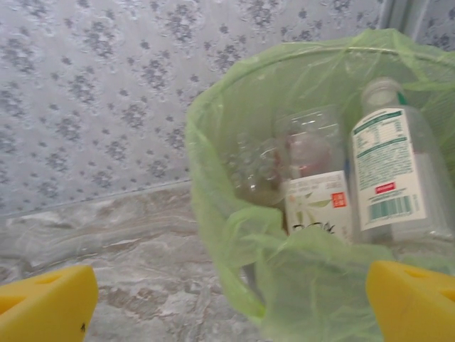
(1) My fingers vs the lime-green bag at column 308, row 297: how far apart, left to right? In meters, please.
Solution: right by 0.040m
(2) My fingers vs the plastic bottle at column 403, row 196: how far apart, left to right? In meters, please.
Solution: right by 0.110m
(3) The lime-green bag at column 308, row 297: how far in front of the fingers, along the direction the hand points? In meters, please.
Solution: 0.029m
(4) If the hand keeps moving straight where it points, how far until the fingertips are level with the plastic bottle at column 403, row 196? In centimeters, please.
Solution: 8.1cm
